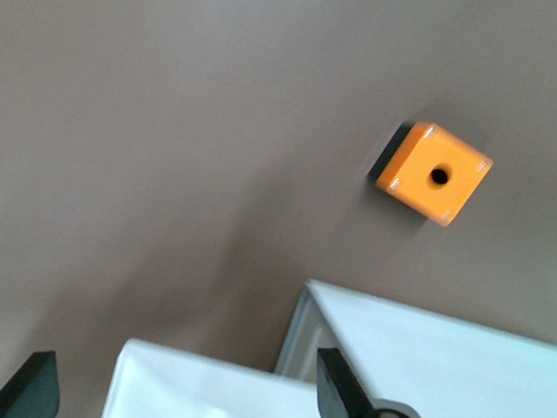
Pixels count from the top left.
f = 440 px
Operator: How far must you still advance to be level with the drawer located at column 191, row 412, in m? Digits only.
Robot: 0.128
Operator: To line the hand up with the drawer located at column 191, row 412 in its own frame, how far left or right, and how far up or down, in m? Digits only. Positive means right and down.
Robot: [-0.005, 0.105]
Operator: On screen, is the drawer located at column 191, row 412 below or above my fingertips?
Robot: below
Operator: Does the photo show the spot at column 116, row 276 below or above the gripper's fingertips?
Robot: above
